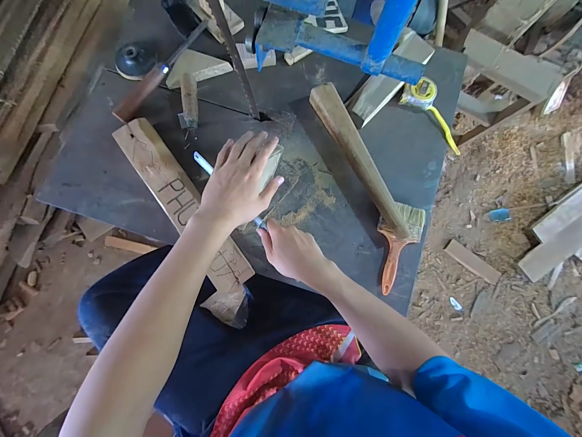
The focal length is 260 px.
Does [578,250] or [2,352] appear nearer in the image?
[2,352]

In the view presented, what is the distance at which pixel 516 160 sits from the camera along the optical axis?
1.44 meters

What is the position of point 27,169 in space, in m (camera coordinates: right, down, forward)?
(-1.065, -0.196, 1.035)

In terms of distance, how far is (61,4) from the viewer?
3.392ft

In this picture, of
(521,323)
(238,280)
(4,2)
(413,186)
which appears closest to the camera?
(238,280)

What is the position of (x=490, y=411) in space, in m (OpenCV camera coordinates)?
(0.201, 0.194, 0.258)

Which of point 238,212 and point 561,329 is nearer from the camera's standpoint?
point 238,212

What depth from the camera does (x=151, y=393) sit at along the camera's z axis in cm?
29.1

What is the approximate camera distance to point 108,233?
3.961ft

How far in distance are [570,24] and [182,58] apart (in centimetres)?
136.6

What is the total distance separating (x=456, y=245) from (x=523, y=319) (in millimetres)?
476

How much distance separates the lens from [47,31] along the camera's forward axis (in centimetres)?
101.8

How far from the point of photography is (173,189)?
19.74 inches

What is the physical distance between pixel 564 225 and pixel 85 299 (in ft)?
6.54

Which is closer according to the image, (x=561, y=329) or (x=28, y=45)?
(x=28, y=45)

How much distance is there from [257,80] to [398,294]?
559 millimetres

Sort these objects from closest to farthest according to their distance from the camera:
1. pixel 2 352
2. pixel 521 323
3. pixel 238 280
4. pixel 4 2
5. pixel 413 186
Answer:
pixel 238 280 < pixel 413 186 < pixel 4 2 < pixel 2 352 < pixel 521 323

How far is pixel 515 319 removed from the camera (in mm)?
1268

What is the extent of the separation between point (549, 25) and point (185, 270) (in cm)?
154.5

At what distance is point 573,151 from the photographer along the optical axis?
4.595 ft

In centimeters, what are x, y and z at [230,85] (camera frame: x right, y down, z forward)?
(-13.7, -30.3, 58.5)

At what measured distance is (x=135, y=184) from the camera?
534 mm

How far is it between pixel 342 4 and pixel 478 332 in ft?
4.84
